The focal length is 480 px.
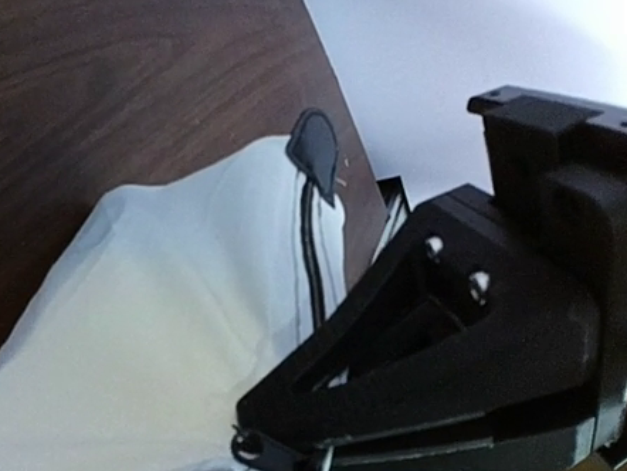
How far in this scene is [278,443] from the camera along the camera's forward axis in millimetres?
98

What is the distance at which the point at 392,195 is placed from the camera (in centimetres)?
63.7

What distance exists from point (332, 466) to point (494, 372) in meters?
0.043

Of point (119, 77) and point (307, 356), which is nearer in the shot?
point (307, 356)

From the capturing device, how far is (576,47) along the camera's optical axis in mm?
471

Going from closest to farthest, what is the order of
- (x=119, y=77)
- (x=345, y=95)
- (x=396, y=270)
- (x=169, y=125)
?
(x=396, y=270) → (x=119, y=77) → (x=169, y=125) → (x=345, y=95)

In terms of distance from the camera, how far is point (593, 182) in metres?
0.076

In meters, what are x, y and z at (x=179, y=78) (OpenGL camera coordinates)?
(-0.083, 0.099, -0.280)

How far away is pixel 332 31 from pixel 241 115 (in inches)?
10.19

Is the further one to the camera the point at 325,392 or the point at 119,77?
the point at 119,77

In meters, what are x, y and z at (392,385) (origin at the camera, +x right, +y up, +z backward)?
(0.016, -0.029, -0.091)

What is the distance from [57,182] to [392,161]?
0.489 m

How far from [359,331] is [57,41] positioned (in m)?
0.201

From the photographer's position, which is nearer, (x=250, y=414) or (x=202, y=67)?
(x=250, y=414)

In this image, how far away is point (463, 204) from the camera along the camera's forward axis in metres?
0.123

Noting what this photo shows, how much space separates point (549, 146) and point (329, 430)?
0.074 meters

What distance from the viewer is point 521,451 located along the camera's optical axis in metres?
0.094

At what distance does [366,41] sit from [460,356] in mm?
515

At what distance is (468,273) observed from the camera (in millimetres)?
101

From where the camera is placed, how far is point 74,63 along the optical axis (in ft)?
0.681

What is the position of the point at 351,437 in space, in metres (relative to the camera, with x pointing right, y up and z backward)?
(0.008, -0.042, -0.093)

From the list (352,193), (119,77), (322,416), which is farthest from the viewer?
(352,193)

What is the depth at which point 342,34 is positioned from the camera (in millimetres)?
534
